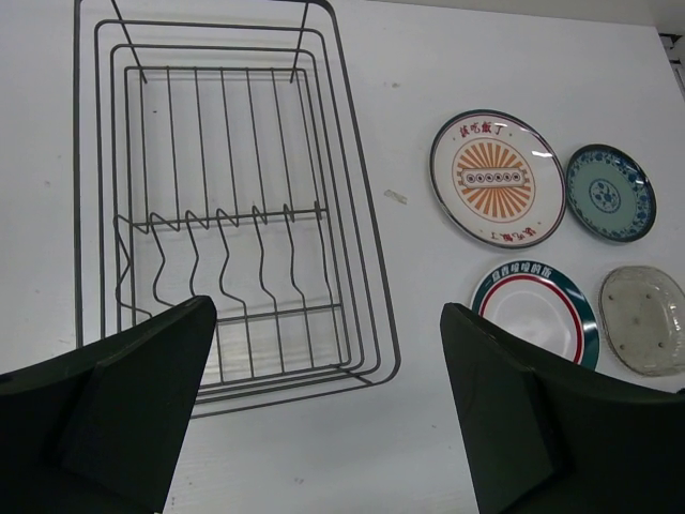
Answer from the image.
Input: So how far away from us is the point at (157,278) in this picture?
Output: roughly 43.6 cm
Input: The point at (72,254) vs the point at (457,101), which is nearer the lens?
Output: the point at (72,254)
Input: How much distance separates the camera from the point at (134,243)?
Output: roughly 44.2 cm
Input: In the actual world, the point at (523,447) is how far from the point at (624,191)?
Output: roughly 66.4 cm
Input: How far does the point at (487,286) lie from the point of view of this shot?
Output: roughly 51.5 cm
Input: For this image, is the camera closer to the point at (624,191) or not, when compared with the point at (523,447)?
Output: no
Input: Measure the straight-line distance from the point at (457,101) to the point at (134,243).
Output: roughly 46.0 cm
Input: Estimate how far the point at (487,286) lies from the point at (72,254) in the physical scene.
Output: roughly 46.5 cm
